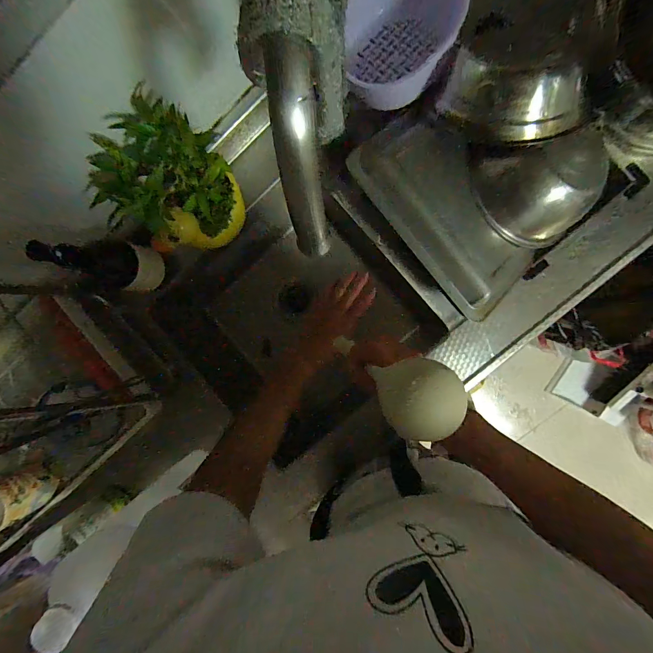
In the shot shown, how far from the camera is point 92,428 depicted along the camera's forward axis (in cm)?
49.3

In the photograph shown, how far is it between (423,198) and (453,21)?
22.8 cm

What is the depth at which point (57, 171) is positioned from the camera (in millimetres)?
413

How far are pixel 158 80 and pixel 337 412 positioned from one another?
0.541m

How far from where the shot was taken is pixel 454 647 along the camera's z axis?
7.14 inches

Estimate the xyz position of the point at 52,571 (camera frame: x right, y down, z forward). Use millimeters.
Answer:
(-421, 376, 507)

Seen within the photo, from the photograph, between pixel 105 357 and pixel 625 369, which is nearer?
pixel 105 357

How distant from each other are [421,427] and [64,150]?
0.523 meters

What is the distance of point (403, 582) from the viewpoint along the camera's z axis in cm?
20.8

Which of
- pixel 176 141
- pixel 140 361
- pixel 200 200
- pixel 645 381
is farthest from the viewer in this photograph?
pixel 645 381

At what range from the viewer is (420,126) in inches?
18.16

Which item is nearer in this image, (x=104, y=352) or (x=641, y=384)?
(x=104, y=352)

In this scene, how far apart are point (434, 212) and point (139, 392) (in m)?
0.552

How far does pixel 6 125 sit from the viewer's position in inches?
13.56

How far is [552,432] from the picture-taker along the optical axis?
1.315 metres

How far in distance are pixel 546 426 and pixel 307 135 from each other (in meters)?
1.542

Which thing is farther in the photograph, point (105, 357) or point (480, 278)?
point (105, 357)

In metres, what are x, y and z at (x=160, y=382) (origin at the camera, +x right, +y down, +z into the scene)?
(-0.301, 0.102, 0.599)

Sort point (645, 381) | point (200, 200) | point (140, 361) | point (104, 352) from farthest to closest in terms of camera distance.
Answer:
point (645, 381) → point (140, 361) → point (104, 352) → point (200, 200)

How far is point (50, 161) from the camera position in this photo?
0.401 metres

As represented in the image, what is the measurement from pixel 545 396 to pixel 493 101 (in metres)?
1.231

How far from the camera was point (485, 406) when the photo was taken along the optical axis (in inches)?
53.08

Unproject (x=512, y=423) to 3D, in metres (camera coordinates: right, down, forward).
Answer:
(0.762, 0.397, 1.349)
